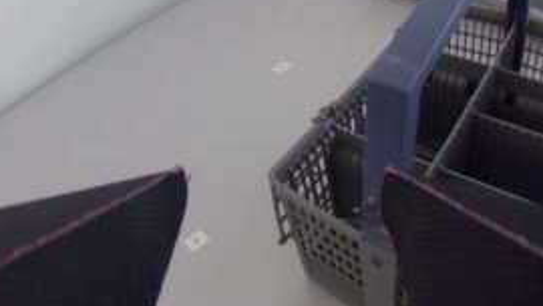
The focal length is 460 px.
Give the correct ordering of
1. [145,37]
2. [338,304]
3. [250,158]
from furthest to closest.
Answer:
[145,37] → [250,158] → [338,304]

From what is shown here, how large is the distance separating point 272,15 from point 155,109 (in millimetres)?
215

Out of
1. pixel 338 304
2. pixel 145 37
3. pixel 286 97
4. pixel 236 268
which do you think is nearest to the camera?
pixel 338 304

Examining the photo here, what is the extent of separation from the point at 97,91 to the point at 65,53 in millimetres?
115

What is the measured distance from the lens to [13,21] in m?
0.529

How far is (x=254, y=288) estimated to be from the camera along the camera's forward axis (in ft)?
1.089

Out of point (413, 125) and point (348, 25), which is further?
point (348, 25)

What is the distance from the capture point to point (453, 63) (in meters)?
0.301

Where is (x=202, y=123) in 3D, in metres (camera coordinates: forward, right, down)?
(0.472, -0.072, -0.030)

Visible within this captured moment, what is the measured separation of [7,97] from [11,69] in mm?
42

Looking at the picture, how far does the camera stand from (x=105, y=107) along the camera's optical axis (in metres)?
0.525

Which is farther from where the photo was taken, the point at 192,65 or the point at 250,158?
the point at 192,65

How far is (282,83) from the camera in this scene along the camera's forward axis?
493 mm

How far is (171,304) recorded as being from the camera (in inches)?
13.15

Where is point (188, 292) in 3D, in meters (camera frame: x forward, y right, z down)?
(0.339, -0.064, 0.110)

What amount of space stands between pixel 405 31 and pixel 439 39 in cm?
1.3

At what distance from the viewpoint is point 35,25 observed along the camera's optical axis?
553 millimetres

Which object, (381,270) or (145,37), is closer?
(381,270)

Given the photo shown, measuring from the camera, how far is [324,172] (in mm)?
284

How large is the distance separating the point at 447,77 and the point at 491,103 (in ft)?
0.130

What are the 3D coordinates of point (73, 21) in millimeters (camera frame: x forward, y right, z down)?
(590, -286, -179)

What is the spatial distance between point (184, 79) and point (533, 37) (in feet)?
1.262

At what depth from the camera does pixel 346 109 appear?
283 mm
